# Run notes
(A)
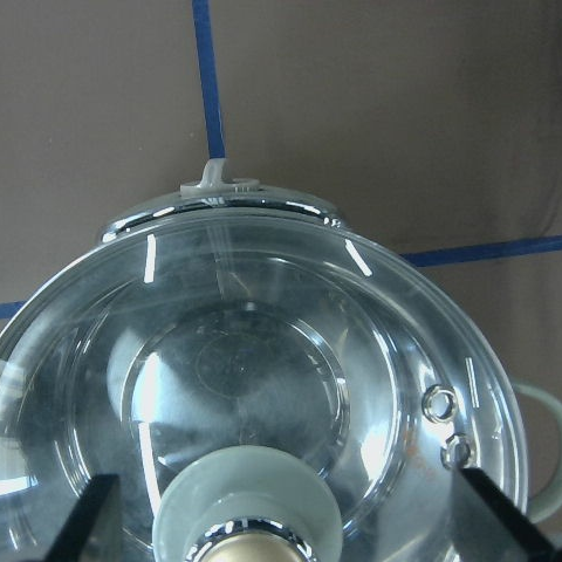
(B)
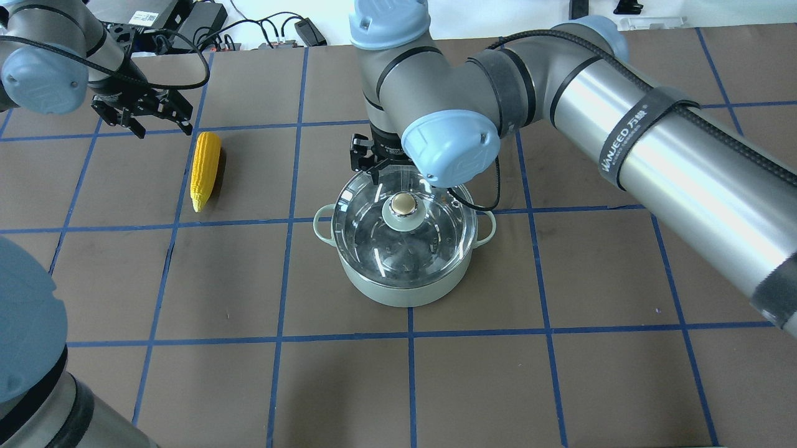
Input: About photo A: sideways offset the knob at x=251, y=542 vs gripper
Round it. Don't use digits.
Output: Left: one centimetre
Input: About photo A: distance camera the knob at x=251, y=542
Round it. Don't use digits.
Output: Seventeen centimetres
